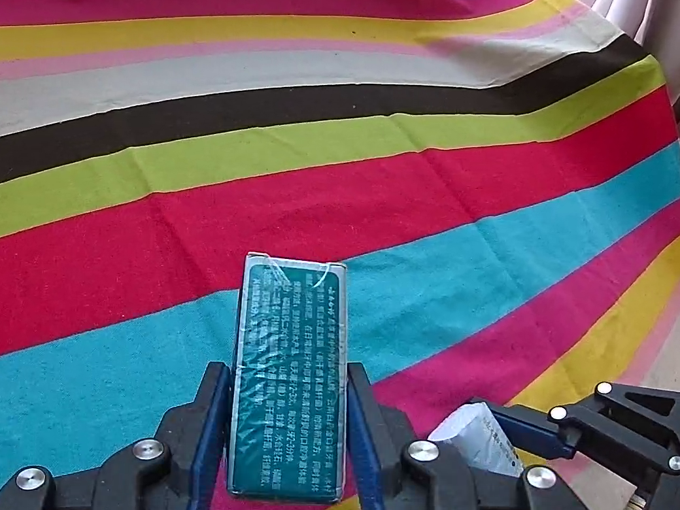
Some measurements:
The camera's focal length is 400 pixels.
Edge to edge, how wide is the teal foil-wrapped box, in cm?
3.0

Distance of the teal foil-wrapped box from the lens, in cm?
10.8

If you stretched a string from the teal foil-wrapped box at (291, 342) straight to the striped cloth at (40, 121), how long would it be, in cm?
22.9

